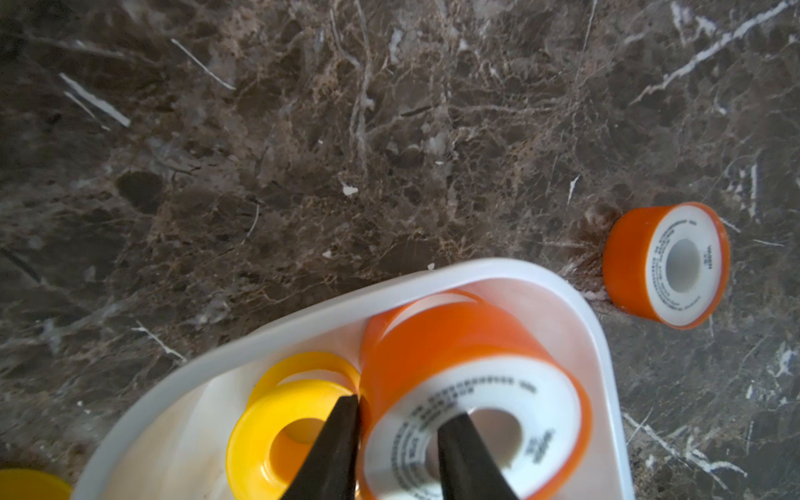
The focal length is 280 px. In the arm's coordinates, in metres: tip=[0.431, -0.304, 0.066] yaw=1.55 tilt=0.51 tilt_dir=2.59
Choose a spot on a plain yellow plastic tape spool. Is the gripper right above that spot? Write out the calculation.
Plain yellow plastic tape spool: at (262, 473)
Going straight down, the gripper lands at: (397, 407)
Offset right in the picture ≈ -0.047 m
Offset up in the picture ≈ -0.032 m
Picture right, in the arm's axes = (cos(yaw), sin(yaw)) = (cos(1.55), sin(1.55)) = (0.021, 1.000)
Picture up, in the arm's axes = (-sin(yaw), cos(yaw)) = (-1.000, 0.021)
Move = offset right × picture right + offset up × picture up = -0.047 × (0.021, 1.000) + (-0.032) × (-1.000, 0.021) = (0.031, -0.048) m
New position = tip + move = (0.431, -0.304) + (0.031, -0.048) = (0.462, -0.352) m
Length of the move = √(0.031² + (-0.048)²) = 0.057 m
Lined up (within 0.02 m)? 0.057 ≥ 0.02, so no
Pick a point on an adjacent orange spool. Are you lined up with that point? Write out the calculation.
Adjacent orange spool: at (668, 247)
Going straight down, the gripper lands at: (397, 407)
Offset right in the picture ≈ 0.174 m
Offset up in the picture ≈ 0.049 m
Picture right, in the arm's axes = (cos(yaw), sin(yaw)) = (cos(1.55), sin(1.55)) = (0.021, 1.000)
Picture up, in the arm's axes = (-sin(yaw), cos(yaw)) = (-1.000, 0.021)
Move = offset right × picture right + offset up × picture up = 0.174 × (0.021, 1.000) + 0.049 × (-1.000, 0.021) = (-0.045, 0.175) m
New position = tip + move = (0.431, -0.304) + (-0.045, 0.175) = (0.386, -0.129) m
Length of the move = √((-0.045)² + 0.175²) = 0.181 m
Lined up (within 0.02 m)? 0.181 ≥ 0.02, so no
